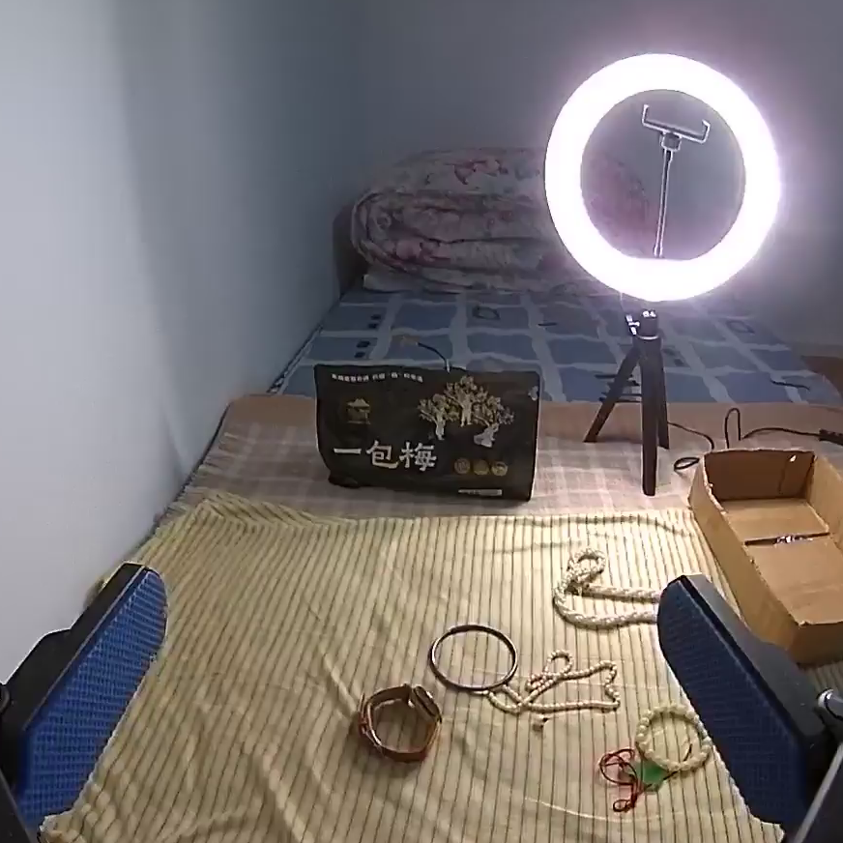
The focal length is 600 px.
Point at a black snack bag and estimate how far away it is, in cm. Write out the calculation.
Position in the image: (417, 428)
Opposite edges: (317, 426), (535, 436)
Size in pixels = sqrt((535 - 317)**2 + (436 - 426)**2) = 218 px
True size ~ 23.7 cm
Distance = focal length * true size / size in pixels = 600 * 23.7 / 218 = 65.2 cm
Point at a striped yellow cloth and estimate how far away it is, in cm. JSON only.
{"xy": [235, 795], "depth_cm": 33.7}
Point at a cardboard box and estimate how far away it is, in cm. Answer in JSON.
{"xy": [830, 595], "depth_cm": 45.0}
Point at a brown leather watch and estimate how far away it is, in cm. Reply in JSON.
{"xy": [417, 699], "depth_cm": 39.8}
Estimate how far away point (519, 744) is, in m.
0.38
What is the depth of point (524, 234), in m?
1.34
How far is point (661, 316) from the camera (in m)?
1.26
